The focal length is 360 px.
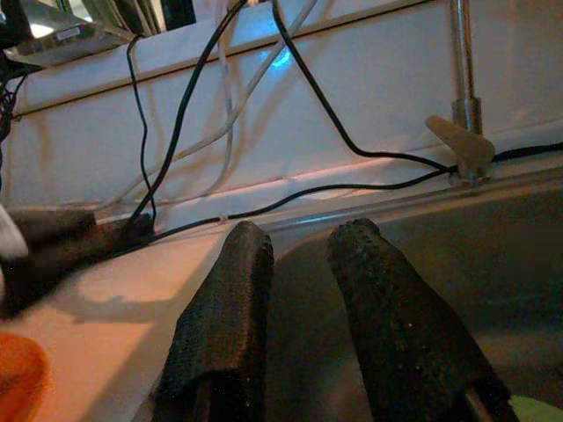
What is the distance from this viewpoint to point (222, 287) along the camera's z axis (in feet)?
0.233

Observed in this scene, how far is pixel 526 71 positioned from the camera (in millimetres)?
391

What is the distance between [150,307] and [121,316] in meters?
0.024

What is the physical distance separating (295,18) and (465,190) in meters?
0.246

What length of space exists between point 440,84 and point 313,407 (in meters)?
0.364

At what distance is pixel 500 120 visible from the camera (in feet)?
1.355

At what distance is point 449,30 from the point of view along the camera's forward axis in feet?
1.247

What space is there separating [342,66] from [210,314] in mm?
393

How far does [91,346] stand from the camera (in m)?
0.250

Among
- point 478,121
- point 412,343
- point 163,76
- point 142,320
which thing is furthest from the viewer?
point 163,76

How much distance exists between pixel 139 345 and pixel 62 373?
48mm

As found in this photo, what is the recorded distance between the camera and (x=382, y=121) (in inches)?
16.53

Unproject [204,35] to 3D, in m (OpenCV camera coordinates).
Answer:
(-0.082, -0.191, 0.390)

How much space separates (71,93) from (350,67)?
339 millimetres

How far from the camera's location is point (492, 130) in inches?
16.45

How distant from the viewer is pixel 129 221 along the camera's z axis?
1.448 feet

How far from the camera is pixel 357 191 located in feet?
1.415

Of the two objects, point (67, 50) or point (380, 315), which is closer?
point (380, 315)

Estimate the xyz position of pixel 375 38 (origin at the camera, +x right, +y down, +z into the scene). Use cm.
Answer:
(10.8, -18.9, 39.0)

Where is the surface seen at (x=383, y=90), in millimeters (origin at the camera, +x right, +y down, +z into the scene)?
(123, -136, 407)

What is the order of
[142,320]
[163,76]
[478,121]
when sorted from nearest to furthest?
[142,320], [478,121], [163,76]

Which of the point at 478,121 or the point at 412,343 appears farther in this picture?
the point at 478,121

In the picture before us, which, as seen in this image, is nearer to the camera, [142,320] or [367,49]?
[142,320]
